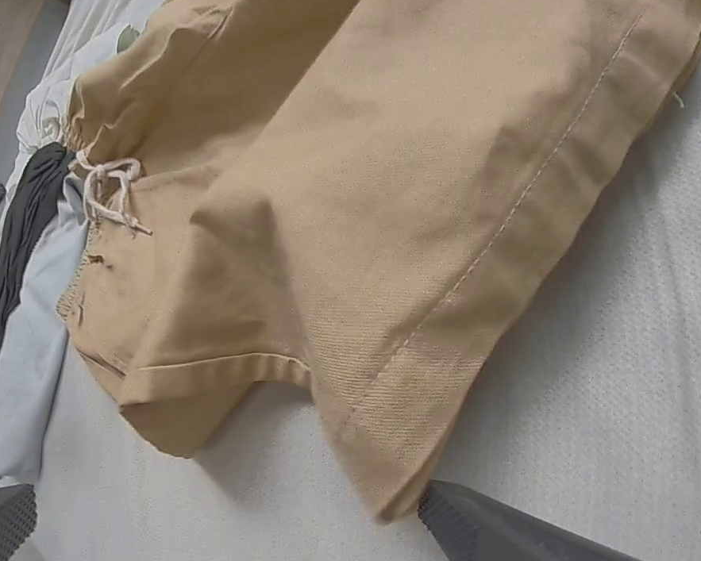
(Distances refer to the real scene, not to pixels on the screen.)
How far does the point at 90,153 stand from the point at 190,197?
0.141 metres

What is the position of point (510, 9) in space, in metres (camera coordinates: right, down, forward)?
(0.050, -0.075, 0.106)

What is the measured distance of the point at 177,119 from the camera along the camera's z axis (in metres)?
0.256

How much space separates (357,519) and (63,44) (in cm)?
116.2

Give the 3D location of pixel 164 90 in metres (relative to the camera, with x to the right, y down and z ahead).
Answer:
(-0.114, -0.126, 0.232)

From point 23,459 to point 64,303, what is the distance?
0.172 m

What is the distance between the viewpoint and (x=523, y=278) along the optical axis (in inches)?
3.99

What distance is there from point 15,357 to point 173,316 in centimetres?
38.4

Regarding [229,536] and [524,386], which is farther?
[229,536]

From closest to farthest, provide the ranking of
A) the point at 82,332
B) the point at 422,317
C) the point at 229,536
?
the point at 422,317, the point at 229,536, the point at 82,332

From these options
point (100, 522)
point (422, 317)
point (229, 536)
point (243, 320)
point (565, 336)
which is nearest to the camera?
point (422, 317)

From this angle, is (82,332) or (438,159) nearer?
(438,159)

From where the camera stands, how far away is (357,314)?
0.103 metres

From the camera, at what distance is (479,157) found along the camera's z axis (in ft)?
0.313

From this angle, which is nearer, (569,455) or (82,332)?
(569,455)

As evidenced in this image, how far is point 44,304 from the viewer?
1.166ft

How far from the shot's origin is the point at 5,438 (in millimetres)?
309

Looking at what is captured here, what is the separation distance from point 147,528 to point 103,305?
16.8 cm

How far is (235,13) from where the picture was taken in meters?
0.175

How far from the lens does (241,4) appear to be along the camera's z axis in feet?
0.556

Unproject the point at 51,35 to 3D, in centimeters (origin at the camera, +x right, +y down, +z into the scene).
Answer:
(-85.1, -77.2, 90.7)

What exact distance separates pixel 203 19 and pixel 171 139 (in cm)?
10.5

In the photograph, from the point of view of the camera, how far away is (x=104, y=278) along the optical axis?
28.5 cm
